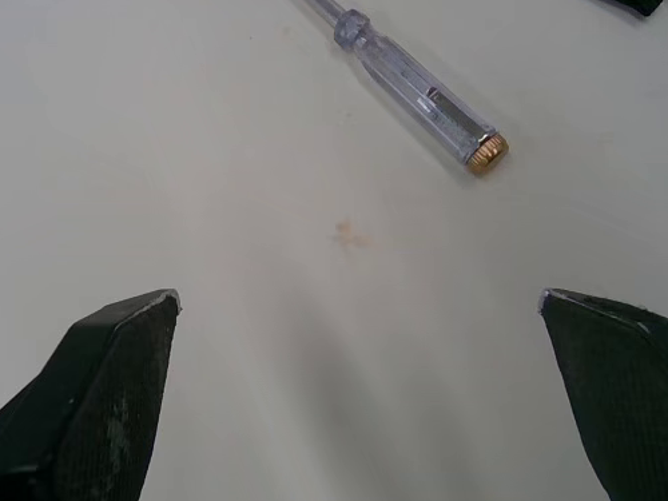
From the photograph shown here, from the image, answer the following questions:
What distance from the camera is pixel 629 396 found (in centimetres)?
7.5

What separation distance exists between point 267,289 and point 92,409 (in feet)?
0.38

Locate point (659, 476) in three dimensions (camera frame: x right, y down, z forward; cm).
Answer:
(4.2, 2.9, 6.9)

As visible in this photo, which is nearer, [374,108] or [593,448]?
[593,448]

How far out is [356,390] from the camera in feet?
0.54

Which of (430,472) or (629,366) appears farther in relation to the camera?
(430,472)

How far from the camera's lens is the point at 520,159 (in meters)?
0.17

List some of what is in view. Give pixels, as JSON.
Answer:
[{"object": "clear screwdriver", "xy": [414, 82]}]

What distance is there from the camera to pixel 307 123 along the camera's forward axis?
187 mm

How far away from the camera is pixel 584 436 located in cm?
8.8

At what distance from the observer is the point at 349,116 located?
0.18 m

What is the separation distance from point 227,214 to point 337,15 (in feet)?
0.27

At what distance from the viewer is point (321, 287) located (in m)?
0.17

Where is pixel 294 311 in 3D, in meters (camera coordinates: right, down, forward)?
(-0.013, 0.020, 0.174)

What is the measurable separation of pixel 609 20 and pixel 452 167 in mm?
69

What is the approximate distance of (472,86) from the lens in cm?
17.7

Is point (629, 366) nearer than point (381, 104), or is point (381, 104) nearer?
point (629, 366)

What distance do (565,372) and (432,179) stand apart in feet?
0.30
